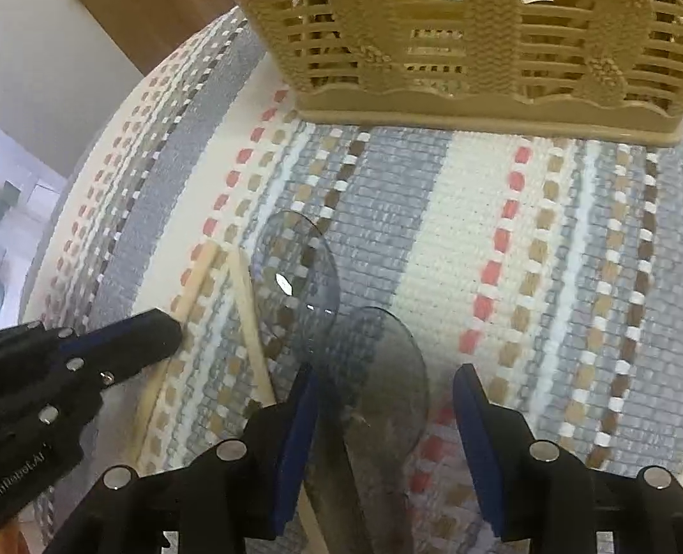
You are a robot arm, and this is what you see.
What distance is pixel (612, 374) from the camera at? 10.8 centimeters
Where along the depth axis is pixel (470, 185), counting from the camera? 14.4 centimeters
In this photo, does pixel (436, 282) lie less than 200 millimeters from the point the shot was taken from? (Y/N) Y
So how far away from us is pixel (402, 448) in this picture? 12.4 centimeters
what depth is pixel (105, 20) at 50.2 centimeters
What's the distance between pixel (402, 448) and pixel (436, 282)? 6.0 centimeters
